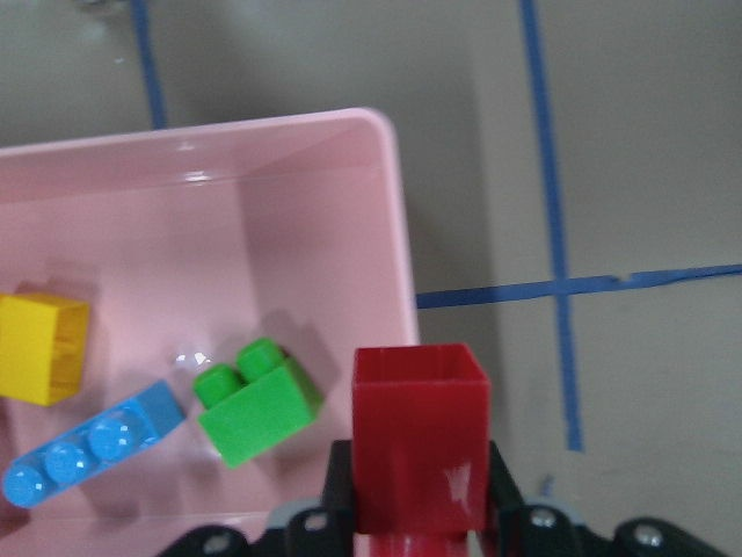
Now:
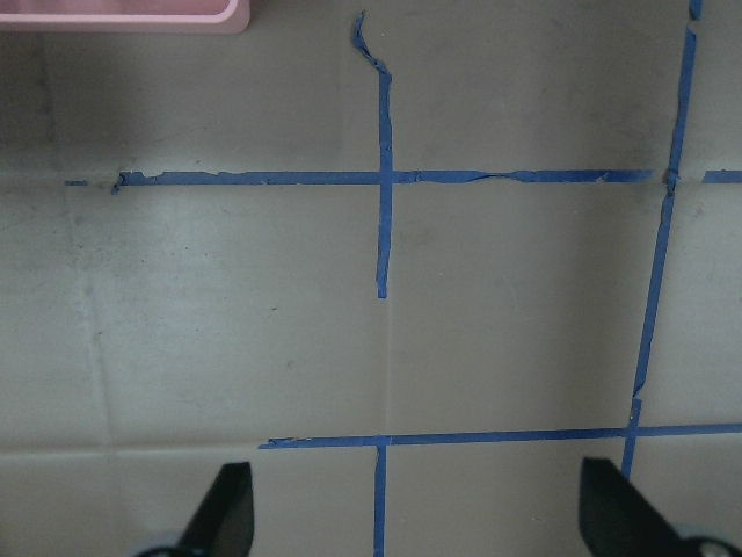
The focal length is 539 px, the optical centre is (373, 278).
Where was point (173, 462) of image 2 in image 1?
out of view
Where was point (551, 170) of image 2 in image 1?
out of view
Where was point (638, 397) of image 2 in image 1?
out of view
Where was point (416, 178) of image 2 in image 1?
out of view
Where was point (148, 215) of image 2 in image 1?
out of view
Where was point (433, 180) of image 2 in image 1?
out of view
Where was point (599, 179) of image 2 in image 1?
out of view
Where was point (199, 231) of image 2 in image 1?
out of view
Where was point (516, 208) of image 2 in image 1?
out of view
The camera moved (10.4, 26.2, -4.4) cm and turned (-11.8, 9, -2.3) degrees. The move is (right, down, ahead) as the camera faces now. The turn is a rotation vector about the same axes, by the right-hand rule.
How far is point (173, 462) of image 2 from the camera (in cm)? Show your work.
Match in image 1: out of view, so can't triangulate
Estimated depth ≈ 49.3 cm
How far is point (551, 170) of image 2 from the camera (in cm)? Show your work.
Match in image 1: out of view, so can't triangulate
Estimated depth ≈ 44.1 cm
